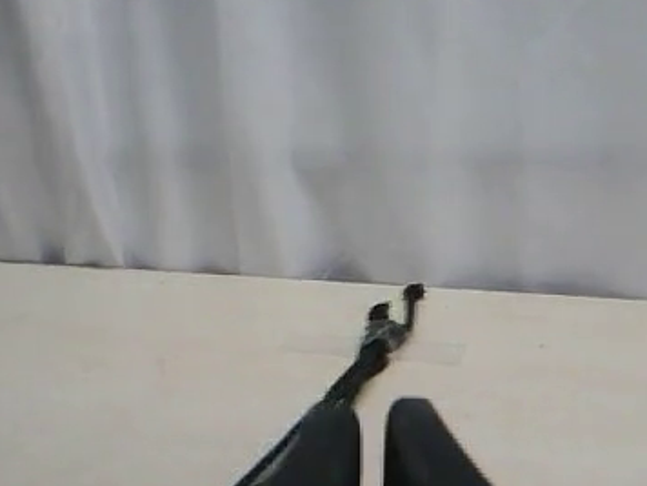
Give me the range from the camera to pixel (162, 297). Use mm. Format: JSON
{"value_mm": 812}

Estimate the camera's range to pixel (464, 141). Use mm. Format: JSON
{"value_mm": 722}

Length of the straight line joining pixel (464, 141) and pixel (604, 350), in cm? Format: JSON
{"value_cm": 20.1}

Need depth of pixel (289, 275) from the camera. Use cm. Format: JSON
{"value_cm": 82.8}

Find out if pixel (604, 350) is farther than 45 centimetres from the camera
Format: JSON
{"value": true}

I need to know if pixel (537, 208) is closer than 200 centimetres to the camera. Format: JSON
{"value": true}

